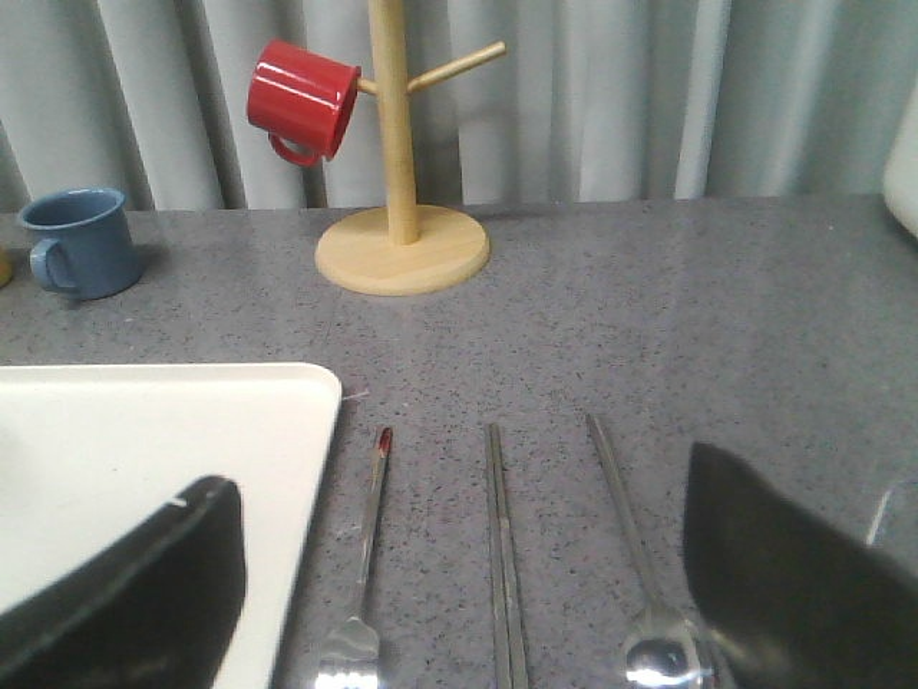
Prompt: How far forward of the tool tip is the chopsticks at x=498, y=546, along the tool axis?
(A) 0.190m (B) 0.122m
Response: A

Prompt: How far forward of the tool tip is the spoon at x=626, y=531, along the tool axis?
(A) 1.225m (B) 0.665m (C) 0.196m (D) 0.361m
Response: C

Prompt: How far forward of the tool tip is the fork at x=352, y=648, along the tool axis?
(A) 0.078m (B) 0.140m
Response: B

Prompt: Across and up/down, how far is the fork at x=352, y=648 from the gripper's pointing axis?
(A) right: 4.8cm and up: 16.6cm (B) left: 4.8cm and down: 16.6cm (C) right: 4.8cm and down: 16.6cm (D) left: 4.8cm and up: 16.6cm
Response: B

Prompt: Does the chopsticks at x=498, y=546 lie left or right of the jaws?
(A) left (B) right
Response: B

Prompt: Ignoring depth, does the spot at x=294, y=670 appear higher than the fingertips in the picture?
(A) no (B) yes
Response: A

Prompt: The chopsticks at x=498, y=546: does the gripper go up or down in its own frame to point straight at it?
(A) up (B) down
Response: B

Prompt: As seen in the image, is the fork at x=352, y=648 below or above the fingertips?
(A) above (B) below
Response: B

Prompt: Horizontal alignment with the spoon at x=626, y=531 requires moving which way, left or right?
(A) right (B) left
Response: A

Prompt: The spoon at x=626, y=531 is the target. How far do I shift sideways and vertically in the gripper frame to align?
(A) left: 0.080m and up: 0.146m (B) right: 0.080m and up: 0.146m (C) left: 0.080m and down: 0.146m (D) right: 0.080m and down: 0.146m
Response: D

